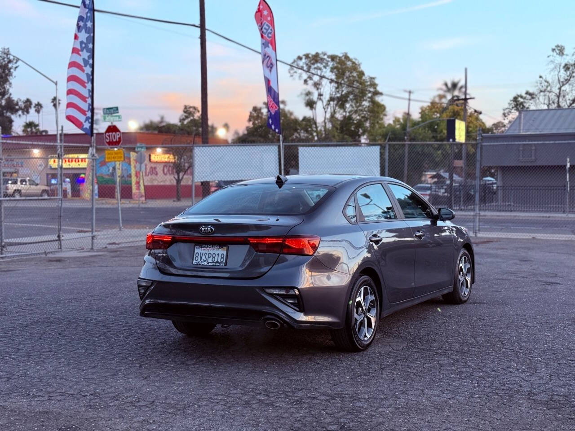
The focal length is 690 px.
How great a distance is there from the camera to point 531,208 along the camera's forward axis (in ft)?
70.4

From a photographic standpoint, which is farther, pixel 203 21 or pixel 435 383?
pixel 203 21

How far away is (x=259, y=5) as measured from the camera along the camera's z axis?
1695 centimetres

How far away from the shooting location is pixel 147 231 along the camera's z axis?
1908 centimetres

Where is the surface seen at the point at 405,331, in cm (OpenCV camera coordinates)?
(113, 112, 666)

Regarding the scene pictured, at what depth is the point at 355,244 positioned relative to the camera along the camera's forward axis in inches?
227

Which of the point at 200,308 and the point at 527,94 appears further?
the point at 527,94

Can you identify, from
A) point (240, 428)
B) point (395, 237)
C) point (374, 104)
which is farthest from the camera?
point (374, 104)

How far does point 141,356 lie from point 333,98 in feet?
198

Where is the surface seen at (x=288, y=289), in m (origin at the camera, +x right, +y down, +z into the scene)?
(0.01, 0.56, 5.21)

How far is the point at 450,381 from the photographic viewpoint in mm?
4965

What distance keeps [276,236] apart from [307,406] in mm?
1394

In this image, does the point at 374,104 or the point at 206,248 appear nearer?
the point at 206,248

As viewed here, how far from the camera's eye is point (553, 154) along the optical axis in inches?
1430

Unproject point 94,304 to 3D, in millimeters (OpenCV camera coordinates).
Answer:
(-2267, 1042, 8141)

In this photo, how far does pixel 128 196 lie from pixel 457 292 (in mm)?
41100

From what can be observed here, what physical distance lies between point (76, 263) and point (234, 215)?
298 inches

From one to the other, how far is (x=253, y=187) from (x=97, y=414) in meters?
2.74

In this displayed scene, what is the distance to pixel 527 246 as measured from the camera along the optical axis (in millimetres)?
15000

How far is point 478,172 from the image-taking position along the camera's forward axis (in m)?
16.9

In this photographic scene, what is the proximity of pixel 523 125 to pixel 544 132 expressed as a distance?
3.37 meters

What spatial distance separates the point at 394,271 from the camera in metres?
6.36

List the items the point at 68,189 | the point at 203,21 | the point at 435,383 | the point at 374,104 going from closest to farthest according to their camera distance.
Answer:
the point at 435,383
the point at 68,189
the point at 203,21
the point at 374,104
